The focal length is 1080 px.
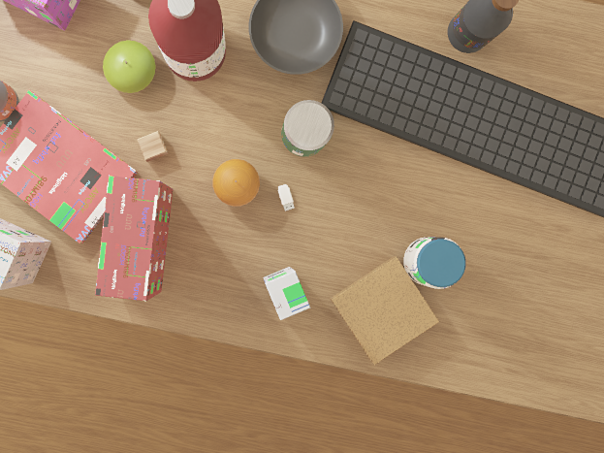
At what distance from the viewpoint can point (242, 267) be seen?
4.995ft

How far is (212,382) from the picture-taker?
2409mm

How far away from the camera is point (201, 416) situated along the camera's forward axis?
94.76 inches

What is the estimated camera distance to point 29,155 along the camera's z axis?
1482mm

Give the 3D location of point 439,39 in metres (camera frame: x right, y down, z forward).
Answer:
(0.195, -0.266, 1.539)

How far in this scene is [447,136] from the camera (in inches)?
59.88

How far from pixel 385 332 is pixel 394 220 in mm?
159

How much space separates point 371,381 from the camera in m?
2.426

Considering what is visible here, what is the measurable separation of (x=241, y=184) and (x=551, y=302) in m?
0.471

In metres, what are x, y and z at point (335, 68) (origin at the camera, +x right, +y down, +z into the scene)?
(0.048, -0.222, 1.518)

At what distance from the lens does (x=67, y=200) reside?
4.870 ft

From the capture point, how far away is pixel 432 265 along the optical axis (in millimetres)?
1415

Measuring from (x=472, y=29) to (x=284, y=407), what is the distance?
1.232 meters

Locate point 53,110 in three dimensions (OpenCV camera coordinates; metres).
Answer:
(-0.344, -0.161, 1.484)

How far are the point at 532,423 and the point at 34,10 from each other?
152.1 centimetres

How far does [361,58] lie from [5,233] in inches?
21.56

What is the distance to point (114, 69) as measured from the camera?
145.4cm
